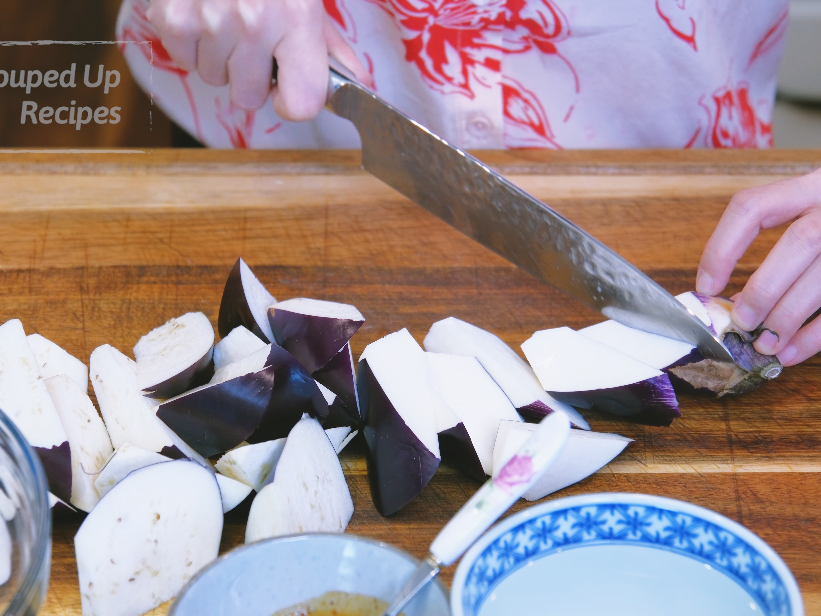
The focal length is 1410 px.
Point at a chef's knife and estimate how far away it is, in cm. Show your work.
Pixel: (510, 217)
Endpoints: (331, 101), (731, 358)
Apparent size = √((731 - 331)² + (358 - 101)²) = 475 px
Actual size ≈ 19.3 cm
Distance from the camera = focal length × actual size / apparent size = 1410 × 19.3 / 475 = 57.3 cm
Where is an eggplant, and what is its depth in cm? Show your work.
Pixel: (396, 420)
Endpoints: (394, 334), (399, 507)
Apparent size = √((399 - 394)² + (507 - 334)²) = 173 px
Actual size ≈ 6.1 cm
Distance from the camera = focal length × actual size / apparent size = 1410 × 6.1 / 173 = 49.7 cm
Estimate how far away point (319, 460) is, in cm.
49.1
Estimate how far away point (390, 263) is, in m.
0.605
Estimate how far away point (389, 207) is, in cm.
63.4
